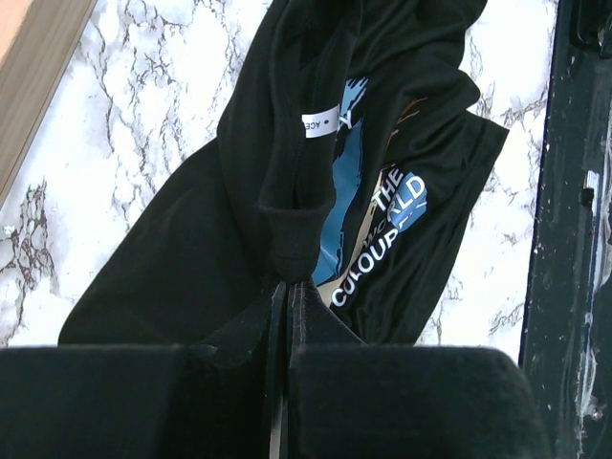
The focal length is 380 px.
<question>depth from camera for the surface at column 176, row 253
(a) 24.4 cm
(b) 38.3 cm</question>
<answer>a</answer>
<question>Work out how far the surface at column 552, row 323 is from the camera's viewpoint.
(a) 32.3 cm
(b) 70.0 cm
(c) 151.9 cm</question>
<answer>a</answer>
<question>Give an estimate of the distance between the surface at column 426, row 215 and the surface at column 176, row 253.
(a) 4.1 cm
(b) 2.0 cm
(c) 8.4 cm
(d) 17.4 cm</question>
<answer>d</answer>
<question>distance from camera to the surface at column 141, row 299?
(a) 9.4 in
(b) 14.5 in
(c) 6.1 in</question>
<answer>a</answer>
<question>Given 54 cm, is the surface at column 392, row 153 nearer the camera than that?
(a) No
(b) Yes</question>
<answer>b</answer>
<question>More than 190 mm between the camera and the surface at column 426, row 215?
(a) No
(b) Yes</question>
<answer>b</answer>
